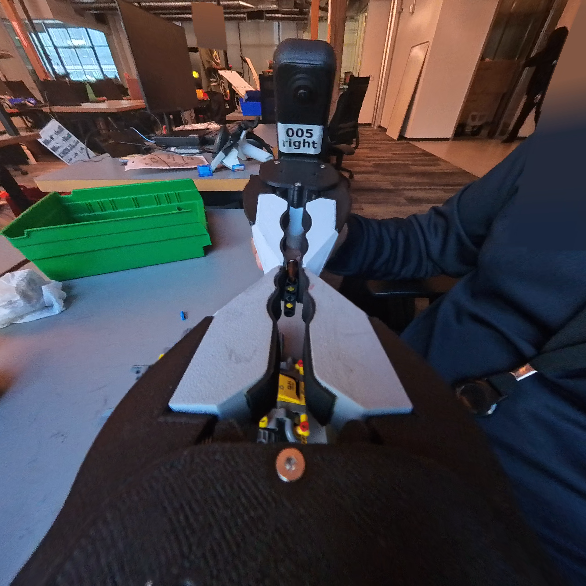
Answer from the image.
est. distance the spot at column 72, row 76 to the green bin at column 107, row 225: 754 centimetres
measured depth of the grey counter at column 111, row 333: 35 centimetres
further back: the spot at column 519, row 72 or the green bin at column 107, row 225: the spot at column 519, row 72
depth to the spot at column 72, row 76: 499 centimetres
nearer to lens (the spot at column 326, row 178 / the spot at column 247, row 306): the spot at column 247, row 306
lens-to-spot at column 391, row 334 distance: 9 centimetres
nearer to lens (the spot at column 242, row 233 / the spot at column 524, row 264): the spot at column 524, row 264
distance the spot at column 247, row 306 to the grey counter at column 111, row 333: 35 centimetres
